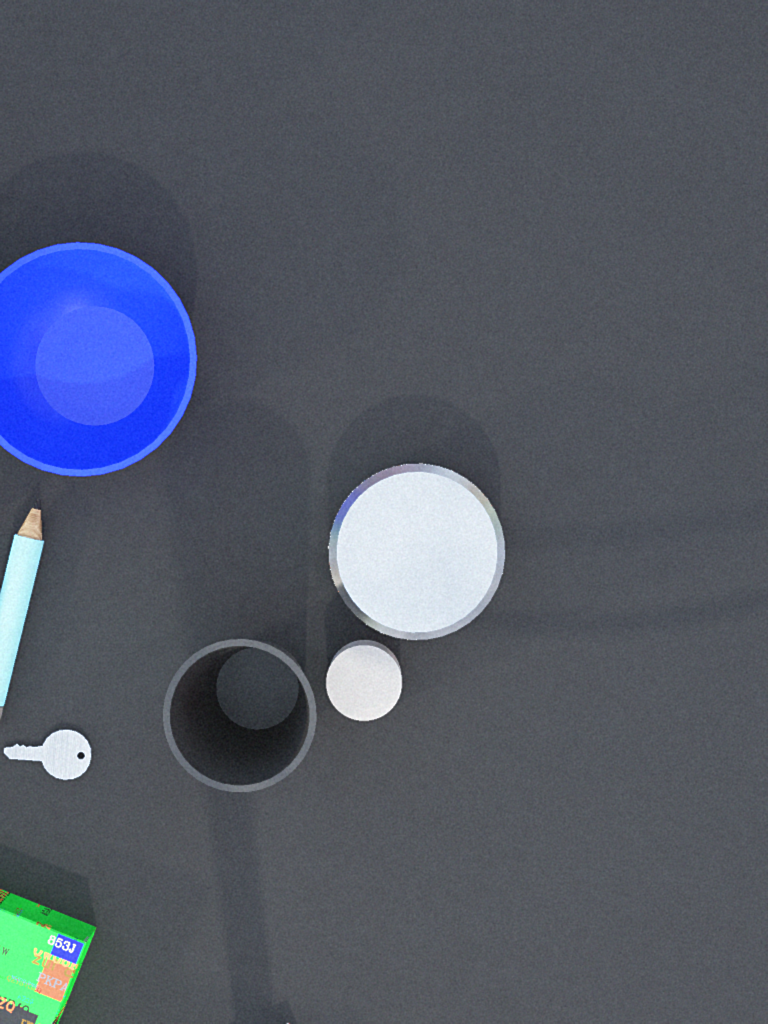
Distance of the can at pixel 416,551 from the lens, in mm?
740 millimeters
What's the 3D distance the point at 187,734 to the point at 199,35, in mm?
346 millimeters
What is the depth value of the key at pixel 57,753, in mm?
773 millimeters
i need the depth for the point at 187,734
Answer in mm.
700 millimeters
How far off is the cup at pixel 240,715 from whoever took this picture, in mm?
772 millimeters
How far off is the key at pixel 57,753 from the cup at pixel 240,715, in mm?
94 millimeters
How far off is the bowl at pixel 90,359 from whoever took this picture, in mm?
770 millimeters
